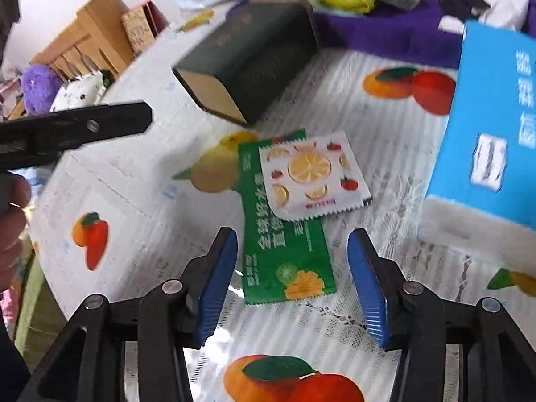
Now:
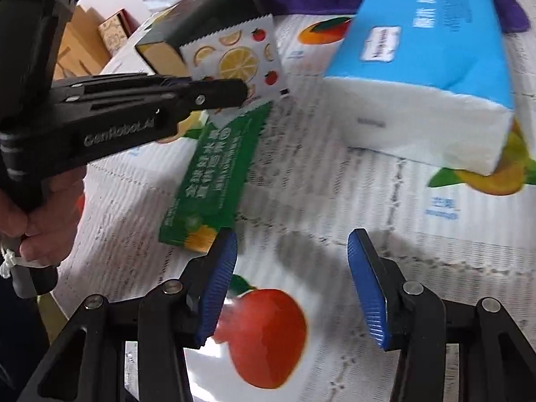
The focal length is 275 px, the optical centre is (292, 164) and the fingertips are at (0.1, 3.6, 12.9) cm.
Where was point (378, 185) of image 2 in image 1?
[446, 285]
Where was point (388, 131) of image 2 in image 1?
[468, 241]
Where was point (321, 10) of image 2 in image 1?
[386, 54]
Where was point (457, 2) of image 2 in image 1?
out of view
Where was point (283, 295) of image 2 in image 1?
[345, 379]
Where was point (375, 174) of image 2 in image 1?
[443, 272]
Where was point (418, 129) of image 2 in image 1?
[498, 245]
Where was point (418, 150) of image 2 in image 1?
[487, 256]
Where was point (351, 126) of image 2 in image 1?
[433, 230]
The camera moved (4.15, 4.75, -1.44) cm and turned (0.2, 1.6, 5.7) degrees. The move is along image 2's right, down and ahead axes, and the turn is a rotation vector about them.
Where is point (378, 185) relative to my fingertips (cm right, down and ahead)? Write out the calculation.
In image 1: (446, 285)
Lens distortion: too large to triangulate
Depth by eye ~ 14.1 cm
Right of the camera ~ 4.6 cm
Down from the camera ~ 1.1 cm
Offset = (right, down, depth) - fingertips = (4.6, 1.1, 14.1) - (0.1, 3.6, 12.9) = (4.5, -2.5, 1.2) cm
Between the fingers? no
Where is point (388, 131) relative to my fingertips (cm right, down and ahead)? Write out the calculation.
In image 1: (468, 241)
Lens distortion: too large to triangulate
Depth by eye ~ 13.2 cm
Right of the camera ~ 4.8 cm
Down from the camera ~ -1.7 cm
Offset = (right, down, depth) - fingertips = (4.8, -1.7, 13.2) - (0.1, 3.6, 12.9) = (4.7, -5.3, 0.3) cm
Between the fingers? no
